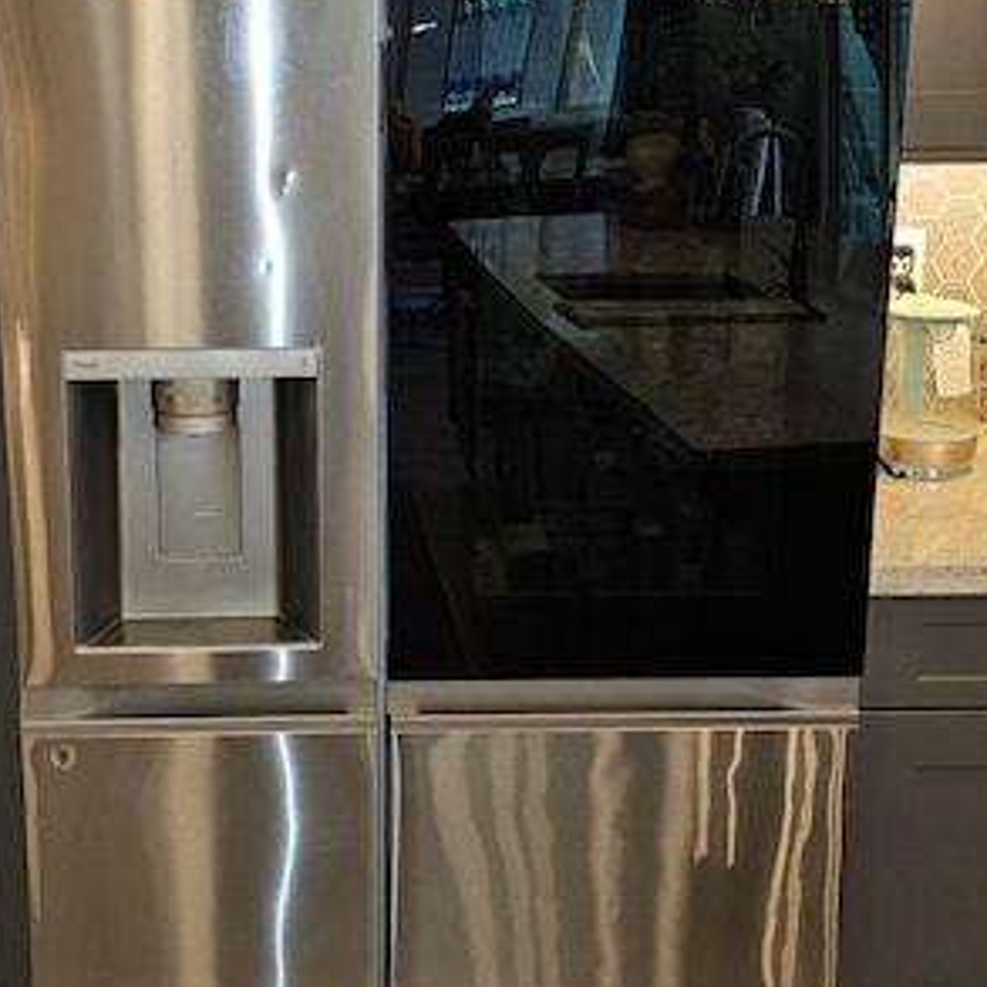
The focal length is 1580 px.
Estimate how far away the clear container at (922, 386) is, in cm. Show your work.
Endpoints: (938, 296), (926, 481)
Actual size ≈ 27.6 cm
Apparent size = √((938 − 926)² + (481 − 296)²) = 185 px
Distance from the camera = focal length × actual size / apparent size = 1580 × 27.6 / 185 = 235.7 cm
